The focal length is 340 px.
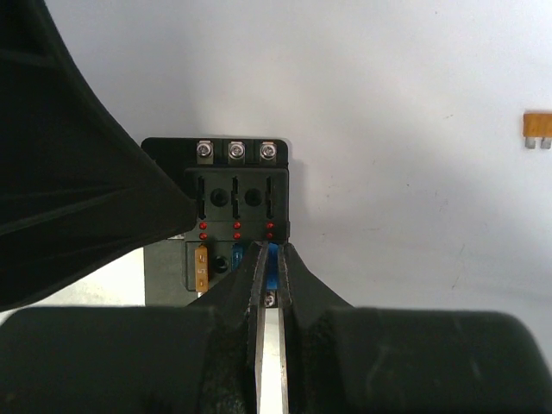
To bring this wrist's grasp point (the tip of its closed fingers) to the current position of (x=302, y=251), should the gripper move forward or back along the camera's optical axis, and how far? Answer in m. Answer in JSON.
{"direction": "forward", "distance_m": 0.024}

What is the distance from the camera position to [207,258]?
0.489 feet

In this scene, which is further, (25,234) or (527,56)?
(527,56)

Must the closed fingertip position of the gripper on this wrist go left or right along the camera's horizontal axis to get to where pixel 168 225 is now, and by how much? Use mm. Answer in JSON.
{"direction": "left", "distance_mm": 37}

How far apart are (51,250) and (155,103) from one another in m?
0.09

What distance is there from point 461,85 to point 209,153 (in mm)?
133

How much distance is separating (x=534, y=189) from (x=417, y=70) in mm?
90

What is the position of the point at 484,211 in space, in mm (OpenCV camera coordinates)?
(110, 1, 179)

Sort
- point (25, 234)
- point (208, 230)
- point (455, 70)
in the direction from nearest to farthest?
point (25, 234), point (208, 230), point (455, 70)

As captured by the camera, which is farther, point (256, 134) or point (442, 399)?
point (256, 134)

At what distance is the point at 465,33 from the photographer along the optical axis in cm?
17.2

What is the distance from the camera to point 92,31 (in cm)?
15.6

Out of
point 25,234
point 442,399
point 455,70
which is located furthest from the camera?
point 455,70

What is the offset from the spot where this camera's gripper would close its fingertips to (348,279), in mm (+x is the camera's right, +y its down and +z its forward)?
(42, 19, 27)

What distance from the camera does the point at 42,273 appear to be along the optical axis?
95mm

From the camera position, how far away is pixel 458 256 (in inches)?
7.08

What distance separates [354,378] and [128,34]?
0.18 meters

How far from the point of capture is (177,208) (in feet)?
0.43

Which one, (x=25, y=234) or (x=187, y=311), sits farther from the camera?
(x=25, y=234)

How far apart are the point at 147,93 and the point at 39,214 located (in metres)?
0.09

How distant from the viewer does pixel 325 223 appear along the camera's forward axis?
173 mm

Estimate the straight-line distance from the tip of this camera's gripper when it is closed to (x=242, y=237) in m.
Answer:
0.01

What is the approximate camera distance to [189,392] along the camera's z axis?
0.096 feet

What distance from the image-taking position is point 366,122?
0.17 m

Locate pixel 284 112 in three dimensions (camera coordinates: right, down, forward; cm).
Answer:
(0.3, -4.8, 16.6)

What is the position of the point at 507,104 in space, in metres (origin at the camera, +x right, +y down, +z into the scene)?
(0.121, -0.055, 0.177)

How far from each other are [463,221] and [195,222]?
138mm
